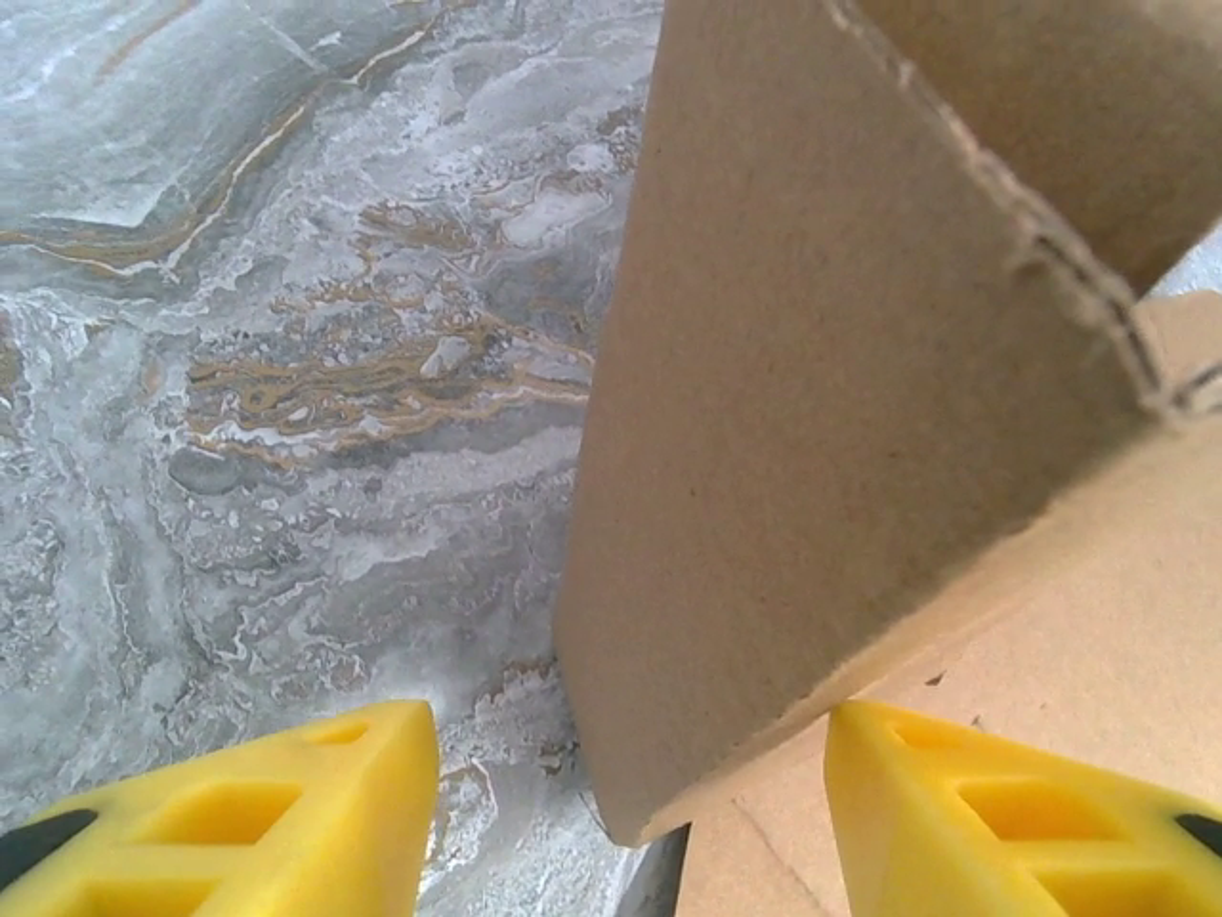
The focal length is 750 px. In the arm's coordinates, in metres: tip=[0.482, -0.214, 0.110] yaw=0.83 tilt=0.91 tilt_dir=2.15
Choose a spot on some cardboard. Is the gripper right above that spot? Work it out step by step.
Cardboard: at (881, 390)
Going straight down, the gripper lands at: (509, 768)
Gap right in the image ≈ 0.002 m
Gap up in the image ≈ 0.021 m
Image right, in the arm's axes = (cos(yaw), sin(yaw)) = (cos(0.83), sin(0.83)) = (0.675, 0.738)
Image up, in the arm's axes = (-sin(yaw), cos(yaw)) = (-0.738, 0.675)
Move = gap right × image right + gap up × image up = 0.002 × (0.675, 0.738) + 0.021 × (-0.738, 0.675) = (-0.014, 0.016) m
New position = tip + move = (0.482, -0.214) + (-0.014, 0.016) = (0.468, -0.198) m
Distance to move = √((-0.014)² + 0.016²) = 0.021 m
Lined up (within 0.02 m)? 0.021 ≥ 0.02, so no
